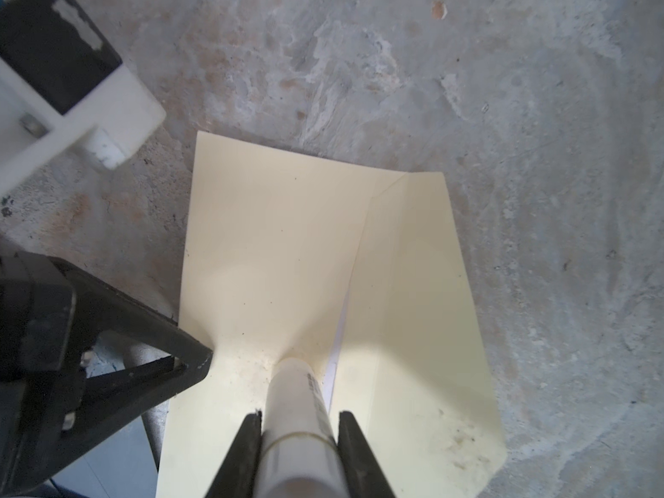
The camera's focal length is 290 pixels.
From where the picture was taken, the spot at (335, 76) is about 6.4 inches away.
From where the picture was taken, the spot at (152, 439) is about 5.7 inches away.
From where the picture was taken, the spot at (603, 341) is about 6.6 inches away.
From where the picture was taken, the spot at (631, 219) is about 6.8 inches away.
From where the picture was taken, the spot at (243, 297) is about 5.9 inches away.
